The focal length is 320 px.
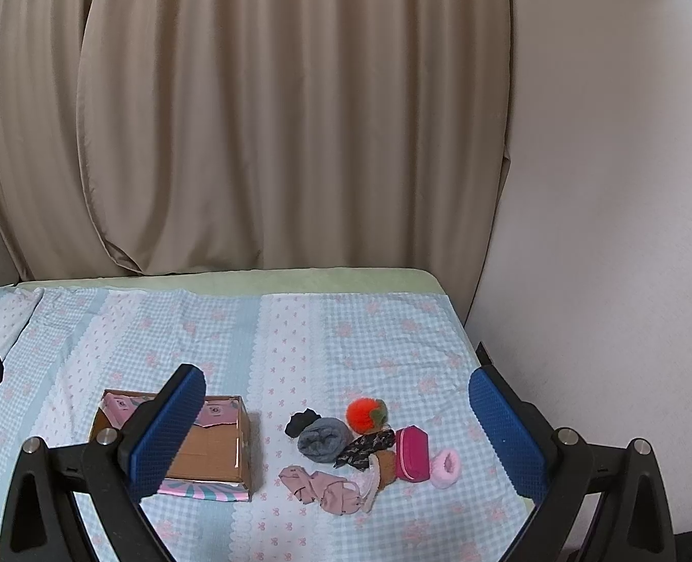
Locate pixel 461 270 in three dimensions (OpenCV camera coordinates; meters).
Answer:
(0.396, -0.036, 1.029)

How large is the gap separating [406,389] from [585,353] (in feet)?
1.373

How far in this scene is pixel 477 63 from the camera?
0.662 m

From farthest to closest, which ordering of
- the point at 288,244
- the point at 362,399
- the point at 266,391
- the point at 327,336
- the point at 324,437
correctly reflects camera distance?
the point at 288,244
the point at 327,336
the point at 266,391
the point at 362,399
the point at 324,437

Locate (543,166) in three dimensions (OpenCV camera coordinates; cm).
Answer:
(49.9, -28.4, 63.3)

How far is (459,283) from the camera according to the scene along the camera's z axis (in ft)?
3.467

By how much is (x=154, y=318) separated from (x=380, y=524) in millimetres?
787

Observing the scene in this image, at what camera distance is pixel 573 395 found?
0.542 metres

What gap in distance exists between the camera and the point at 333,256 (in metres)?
1.054

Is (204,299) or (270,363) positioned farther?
(204,299)

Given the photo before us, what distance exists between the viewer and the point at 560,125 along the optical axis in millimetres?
536

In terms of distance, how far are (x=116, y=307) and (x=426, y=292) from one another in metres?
0.988

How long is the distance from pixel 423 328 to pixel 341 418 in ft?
1.123

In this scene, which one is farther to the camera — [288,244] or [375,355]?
[288,244]

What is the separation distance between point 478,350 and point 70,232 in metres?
1.593

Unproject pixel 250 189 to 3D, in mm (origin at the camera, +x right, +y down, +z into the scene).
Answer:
(-296, -285, 918)

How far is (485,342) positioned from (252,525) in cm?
89.6

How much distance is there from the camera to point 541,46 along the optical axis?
0.499 m

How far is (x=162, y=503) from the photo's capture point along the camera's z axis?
0.391 m

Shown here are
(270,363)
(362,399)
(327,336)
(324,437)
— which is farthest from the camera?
(327,336)

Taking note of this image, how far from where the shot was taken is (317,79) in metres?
0.718

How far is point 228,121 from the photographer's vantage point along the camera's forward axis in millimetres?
755

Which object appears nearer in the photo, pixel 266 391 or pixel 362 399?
pixel 362 399
